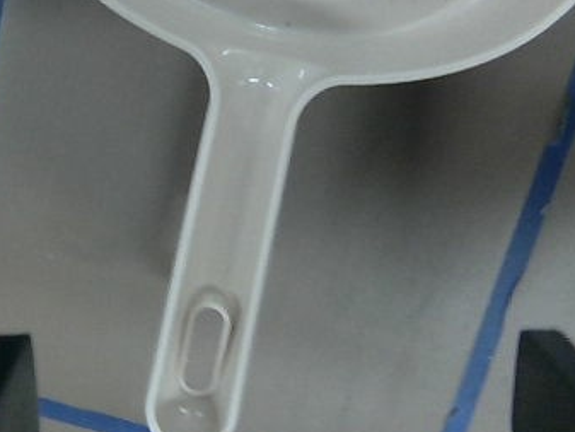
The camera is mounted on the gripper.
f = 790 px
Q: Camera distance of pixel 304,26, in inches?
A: 12.2
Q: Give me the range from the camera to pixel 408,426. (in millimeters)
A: 355
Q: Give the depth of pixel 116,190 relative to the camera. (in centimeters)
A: 33.3
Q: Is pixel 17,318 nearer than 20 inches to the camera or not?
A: yes
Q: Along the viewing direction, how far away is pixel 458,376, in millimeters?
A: 351
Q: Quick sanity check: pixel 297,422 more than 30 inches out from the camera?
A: no
